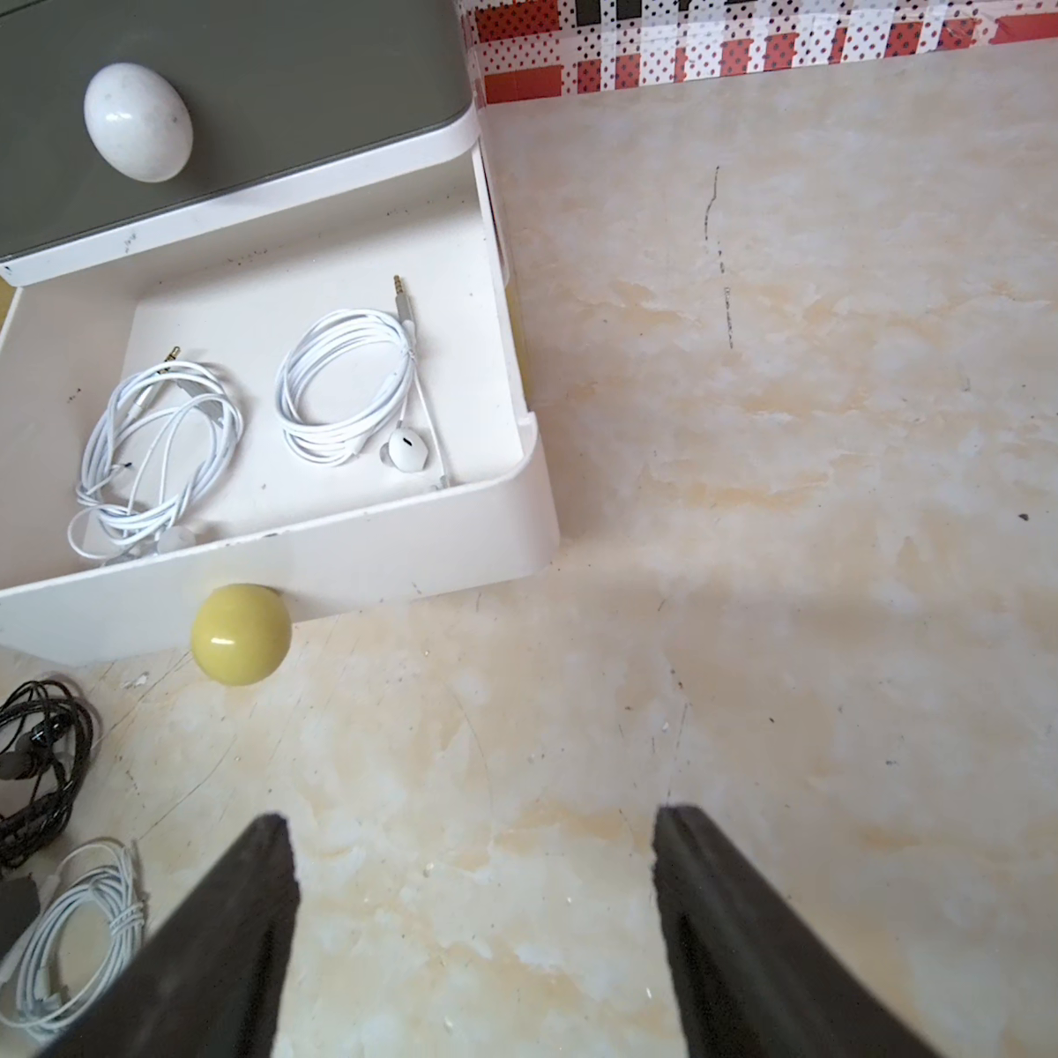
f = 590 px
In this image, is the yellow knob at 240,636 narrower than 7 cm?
yes
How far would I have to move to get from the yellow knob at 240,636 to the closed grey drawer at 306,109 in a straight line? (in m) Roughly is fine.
0.16 m
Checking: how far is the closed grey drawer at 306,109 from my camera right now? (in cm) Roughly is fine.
19 cm
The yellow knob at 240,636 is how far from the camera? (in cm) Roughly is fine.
17 cm
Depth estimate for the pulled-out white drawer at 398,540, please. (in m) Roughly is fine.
0.17 m
